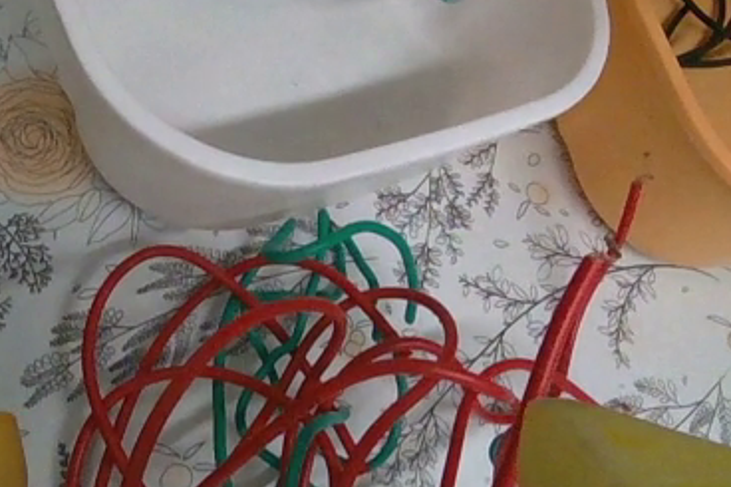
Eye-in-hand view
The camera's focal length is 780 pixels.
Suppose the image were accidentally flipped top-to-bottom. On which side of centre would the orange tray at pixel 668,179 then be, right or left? right
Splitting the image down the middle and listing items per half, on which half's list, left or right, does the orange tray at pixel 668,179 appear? right
